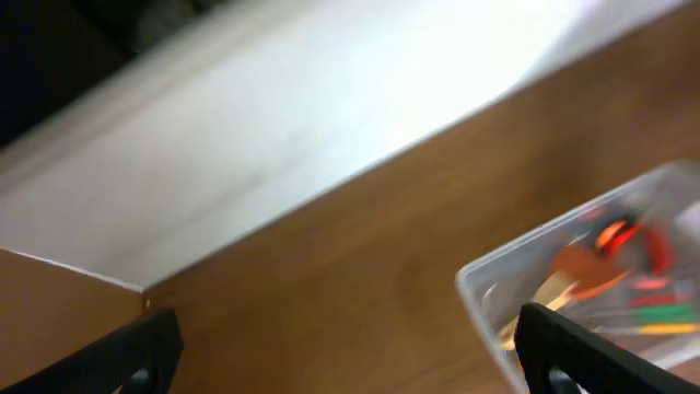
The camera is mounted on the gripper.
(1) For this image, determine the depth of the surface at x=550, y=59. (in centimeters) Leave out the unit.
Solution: 66.6
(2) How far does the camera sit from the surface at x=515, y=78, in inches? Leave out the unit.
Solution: 26.5
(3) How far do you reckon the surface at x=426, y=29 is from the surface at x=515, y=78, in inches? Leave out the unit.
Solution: 9.8
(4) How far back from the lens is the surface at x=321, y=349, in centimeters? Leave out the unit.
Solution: 60.1
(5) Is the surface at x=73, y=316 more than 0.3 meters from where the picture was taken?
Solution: Yes
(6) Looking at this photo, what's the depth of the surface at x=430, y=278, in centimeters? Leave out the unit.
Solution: 59.1
